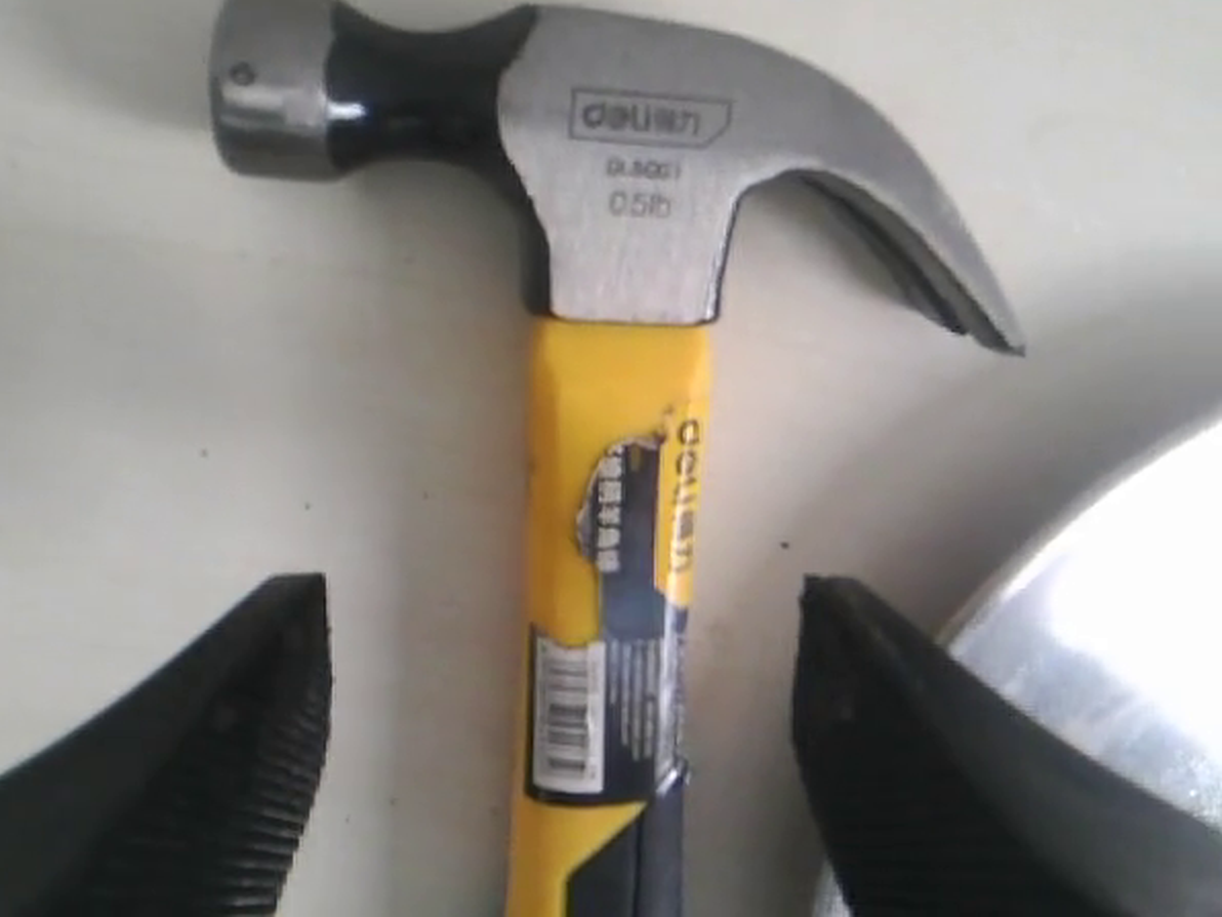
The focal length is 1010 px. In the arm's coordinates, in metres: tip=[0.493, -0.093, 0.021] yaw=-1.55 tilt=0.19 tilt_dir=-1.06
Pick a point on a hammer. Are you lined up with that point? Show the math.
Hammer: pixel (622, 132)
Going straight down, the gripper lands at: (551, 573)
Error right in the image ≈ 0.008 m
Error up in the image ≈ 0.059 m
Image right, in the arm's axes = (cos(yaw), sin(yaw)) = (cos(-1.55), sin(-1.55)) = (0.021, -1.000)
Image up, in the arm's axes = (-sin(yaw), cos(yaw)) = (1.000, 0.021)
Move = error right × image right + error up × image up = 0.008 × (0.021, -1.000) + 0.059 × (1.000, 0.021) = (0.059, -0.007) m
New position = tip + move = (0.493, -0.093) + (0.059, -0.007) = (0.552, -0.100) m
Distance to move = √(0.059² + (-0.007)²) = 0.059 m
Lined up (within 0.02 m)? 0.059 ≥ 0.02, so no
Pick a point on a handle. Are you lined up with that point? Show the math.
Handle: pixel (618, 392)
Going straight down, the gripper lands at: (551, 573)
Error right in the image ≈ 0.009 m
Error up in the image ≈ 0.026 m
Image right, in the arm's axes = (cos(yaw), sin(yaw)) = (cos(-1.55), sin(-1.55)) = (0.021, -1.000)
Image up, in the arm's axes = (-sin(yaw), cos(yaw)) = (1.000, 0.021)
Move = error right × image right + error up × image up = 0.009 × (0.021, -1.000) + 0.026 × (1.000, 0.021) = (0.026, -0.008) m
New position = tip + move = (0.493, -0.093) + (0.026, -0.008) = (0.519, -0.101) m
Distance to move = √(0.026² + (-0.008)²) = 0.027 m
Lined up (within 0.02 m)? 0.027 ≥ 0.02, so no
